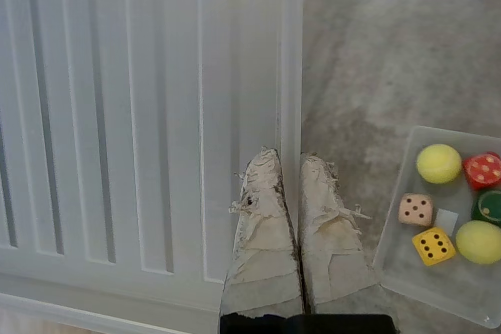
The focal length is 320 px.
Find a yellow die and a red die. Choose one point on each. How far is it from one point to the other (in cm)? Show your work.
Yellow die: at (431, 242), depth: about 52.0 cm
Red die: at (485, 170), depth: about 51.3 cm
Difference in the image plane: about 14.4 cm
Depth difference = 52.0 - 51.3 = 0.7 cm
Straight-line distance = sqrt(difference in the image plane^2 + depth difference^2) = sqrt(14.4^2 + 0.7^2) = 14.4 cm
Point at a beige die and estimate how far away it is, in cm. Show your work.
Pixel: (416, 203)
Edge pixels: (415, 224), (417, 194)
Size in pixels = sqrt((417 - 415)^2 + (224 - 194)^2) = 30 px
Physical size: about 5.2 cm
Distance = focal length * physical size / size in pixels = 320 * 5.2 / 30 = 55.5 cm
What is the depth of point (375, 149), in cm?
63.8
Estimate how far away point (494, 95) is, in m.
0.570
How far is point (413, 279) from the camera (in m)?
0.562
